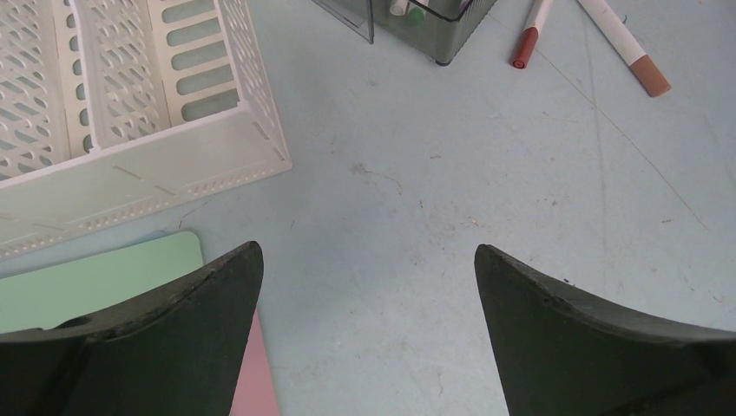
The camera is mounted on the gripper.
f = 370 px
Prompt: depth of the spot at pixel (616,118)
Reply in plain English.
Response: Estimated at 0.273 m.

Prompt: How far would I have to move to get from the spot at pixel (616,118) to the spot at pixel (320,367) in a straight line? Reply in plain English.
Response: The distance is about 0.277 m.

Prompt: Estimate how far from the lens the spot at pixel (586,368) is. Reply in plain English.
Response: Depth: 0.073 m.

Prompt: Tell me the distance between the camera and the spot at pixel (412,384). Reply in plain English.
Response: That's 0.240 m.

Prompt: Would you say the spot at pixel (226,210) or the spot at pixel (638,327) is farther from the camera? Reply in plain English.
Response: Farther: the spot at pixel (226,210)

Prompt: depth of the spot at pixel (196,195)
Reply in plain English.
Response: Maybe 0.271 m.

Prompt: Could you estimate how far the spot at pixel (320,367) is from the camera? Reply in plain English.
Response: Depth: 0.245 m.

Prompt: Next, the distance between the spot at pixel (226,210) and the spot at pixel (196,195). Reply in plain English.
Response: Around 0.024 m, point to point.

